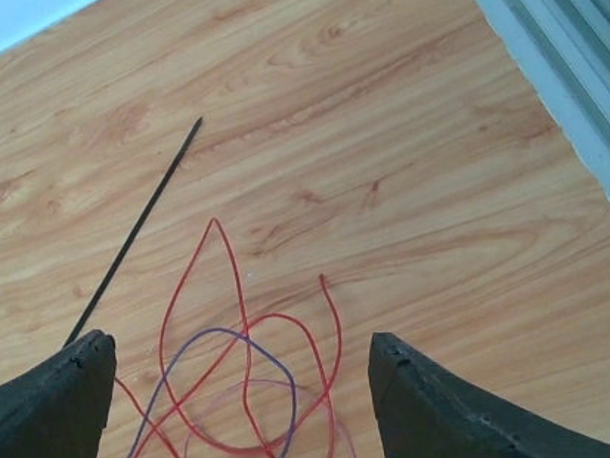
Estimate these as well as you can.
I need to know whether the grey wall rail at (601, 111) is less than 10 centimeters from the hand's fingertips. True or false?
False.

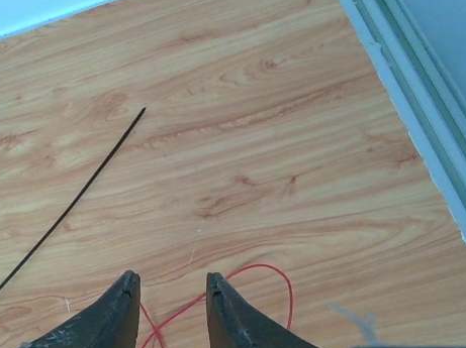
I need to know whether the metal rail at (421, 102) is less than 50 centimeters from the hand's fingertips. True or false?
True.

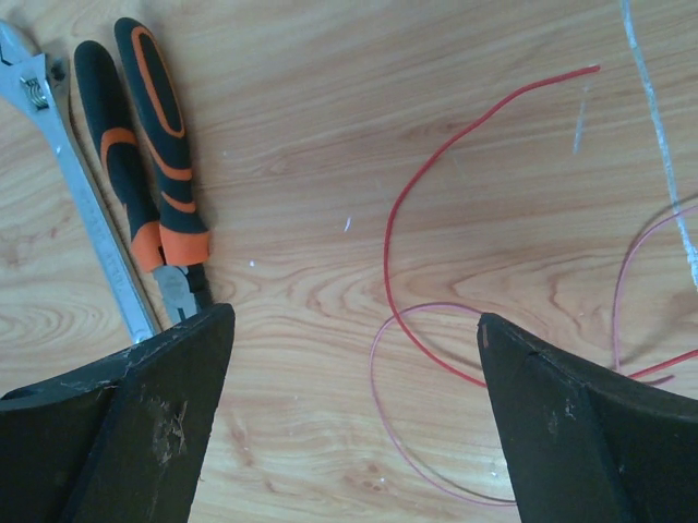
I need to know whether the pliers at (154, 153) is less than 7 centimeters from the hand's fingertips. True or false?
False.

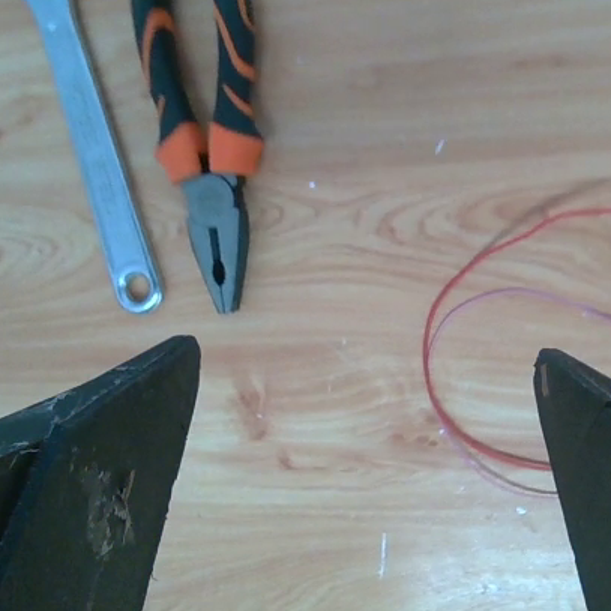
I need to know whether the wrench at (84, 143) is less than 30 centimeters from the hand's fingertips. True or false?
True.

